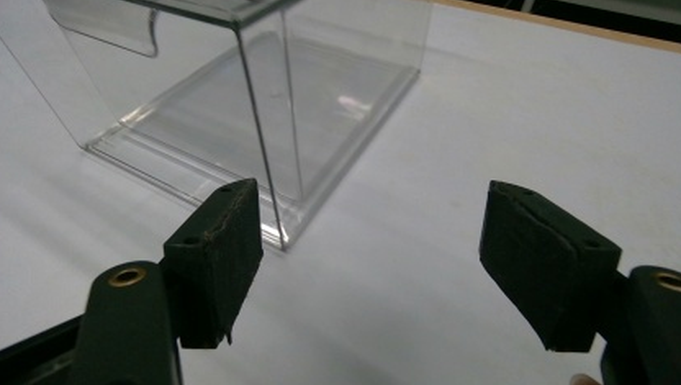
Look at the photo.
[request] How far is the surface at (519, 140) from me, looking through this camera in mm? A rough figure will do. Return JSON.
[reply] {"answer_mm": 233}
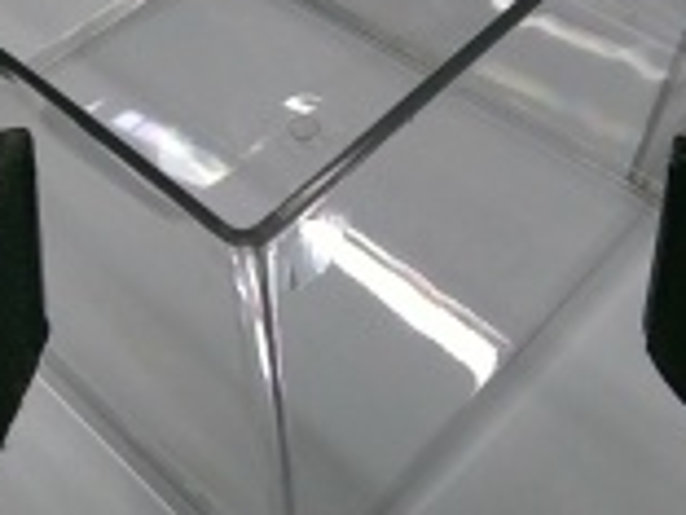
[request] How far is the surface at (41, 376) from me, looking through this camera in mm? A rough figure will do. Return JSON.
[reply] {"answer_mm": 181}
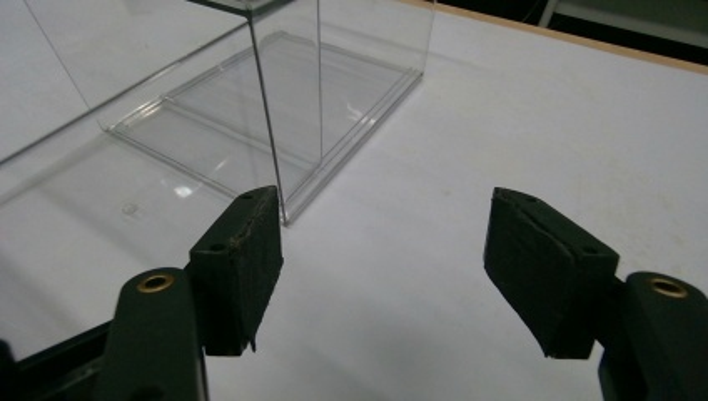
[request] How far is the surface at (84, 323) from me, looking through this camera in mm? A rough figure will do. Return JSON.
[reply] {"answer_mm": 157}
